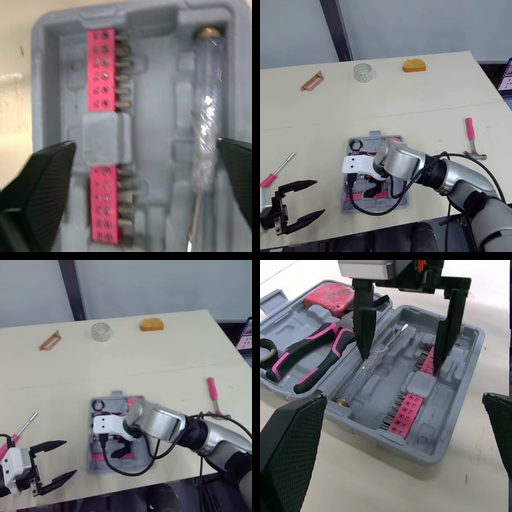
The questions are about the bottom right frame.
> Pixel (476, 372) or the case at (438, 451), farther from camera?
pixel (476, 372)
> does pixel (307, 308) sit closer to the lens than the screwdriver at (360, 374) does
No.
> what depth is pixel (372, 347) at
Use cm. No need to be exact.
27
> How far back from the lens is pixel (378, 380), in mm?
241
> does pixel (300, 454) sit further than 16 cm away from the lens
No.
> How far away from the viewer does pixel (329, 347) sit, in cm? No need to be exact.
27
